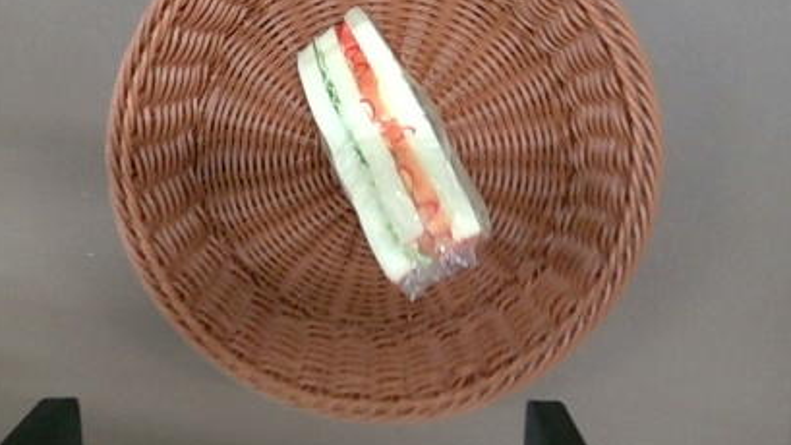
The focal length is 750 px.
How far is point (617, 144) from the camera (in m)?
0.40
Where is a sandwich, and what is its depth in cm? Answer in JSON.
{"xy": [389, 151], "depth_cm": 35.1}
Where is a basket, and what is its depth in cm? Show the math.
Pixel: (205, 277)
Edge pixels: (107, 148), (660, 148)
Apparent size = 660 − 107 = 553 px
True size ≈ 29.1 cm
Distance = focal length × true size ÷ apparent size = 750 × 29.1 ÷ 553 = 39.5 cm
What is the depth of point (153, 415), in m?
0.49
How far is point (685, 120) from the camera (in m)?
0.44
